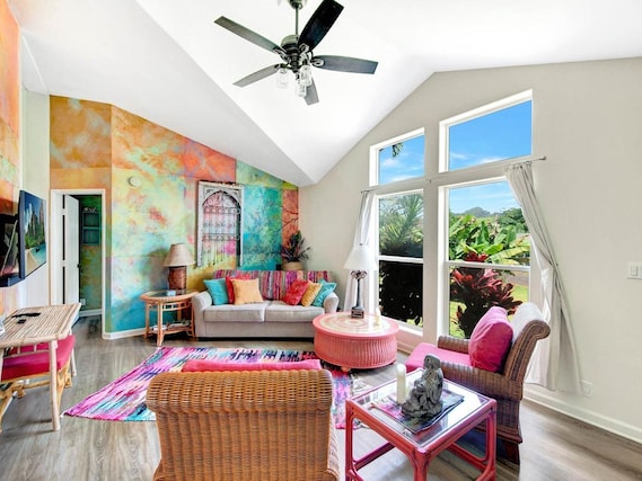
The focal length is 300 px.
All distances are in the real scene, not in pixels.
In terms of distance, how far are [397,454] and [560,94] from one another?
2.94 metres

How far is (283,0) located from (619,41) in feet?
7.62

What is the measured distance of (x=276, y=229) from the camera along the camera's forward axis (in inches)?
211

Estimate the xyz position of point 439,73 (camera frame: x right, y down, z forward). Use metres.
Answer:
(1.27, -1.80, 3.24)

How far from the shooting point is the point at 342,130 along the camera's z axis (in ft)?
13.0

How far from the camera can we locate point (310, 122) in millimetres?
3748

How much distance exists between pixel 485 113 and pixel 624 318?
6.75ft

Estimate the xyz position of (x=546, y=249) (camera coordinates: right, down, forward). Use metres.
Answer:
(1.82, 0.07, 2.44)

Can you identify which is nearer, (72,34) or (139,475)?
(139,475)

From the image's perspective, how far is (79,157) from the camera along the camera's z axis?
12.9 feet

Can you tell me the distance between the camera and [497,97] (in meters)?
2.79

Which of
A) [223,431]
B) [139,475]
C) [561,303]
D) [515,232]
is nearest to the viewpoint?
[223,431]

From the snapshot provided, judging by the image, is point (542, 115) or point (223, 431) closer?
point (223, 431)

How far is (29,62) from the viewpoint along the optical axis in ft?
10.3

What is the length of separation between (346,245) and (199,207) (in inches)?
94.7

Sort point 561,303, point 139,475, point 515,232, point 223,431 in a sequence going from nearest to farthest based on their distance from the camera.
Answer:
1. point 223,431
2. point 139,475
3. point 561,303
4. point 515,232

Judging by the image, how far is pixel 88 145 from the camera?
394cm

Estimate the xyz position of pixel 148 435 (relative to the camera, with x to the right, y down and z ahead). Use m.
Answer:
(-1.21, 1.37, 2.05)

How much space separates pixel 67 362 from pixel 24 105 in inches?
137

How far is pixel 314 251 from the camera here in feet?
17.1

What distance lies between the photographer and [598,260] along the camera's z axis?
2.25 m

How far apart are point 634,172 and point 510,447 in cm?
202

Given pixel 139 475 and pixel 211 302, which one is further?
pixel 211 302
